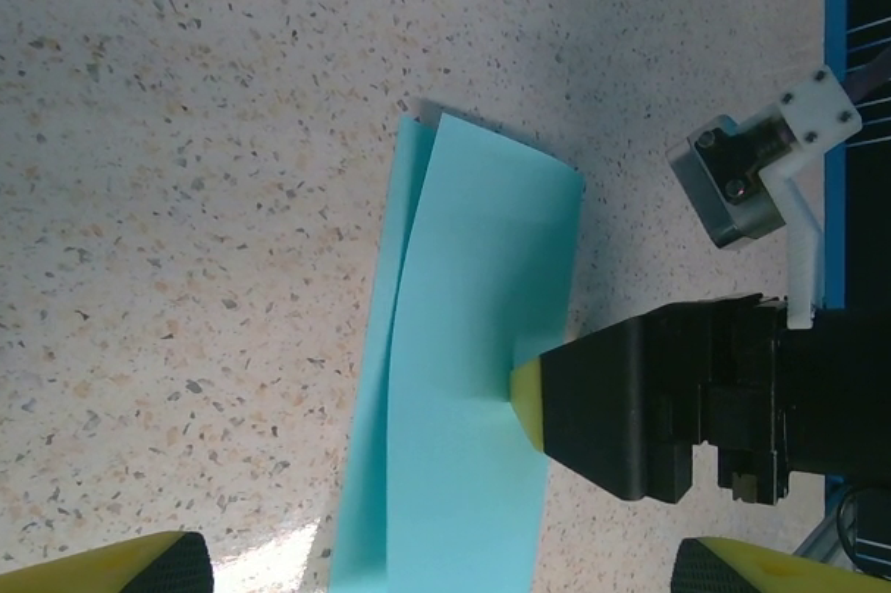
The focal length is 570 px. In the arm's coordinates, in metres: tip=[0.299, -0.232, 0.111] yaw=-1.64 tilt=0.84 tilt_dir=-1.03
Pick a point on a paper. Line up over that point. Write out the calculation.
Paper: at (477, 307)
Spot straight below the gripper: (210, 459)
Offset right in the picture: about 0.110 m
Offset up in the picture: about 0.048 m
Picture right, in the arm's axes = (cos(yaw), sin(yaw)) = (cos(-1.64), sin(-1.64)) = (-0.069, -0.998)
Picture up, in the arm's axes = (-sin(yaw), cos(yaw)) = (0.998, -0.069)
Move = offset right * picture right + offset up * picture up = 0.110 * (-0.069, -0.998) + 0.048 * (0.998, -0.069) = (0.040, -0.113) m
Goal = tip + move = (0.299, -0.232) + (0.040, -0.113) = (0.339, -0.345) m
Distance to move = sqrt(0.040^2 + (-0.113)^2) = 0.120 m
Lined up to begin with (within 0.02 m)? 0.120 >= 0.02, so no
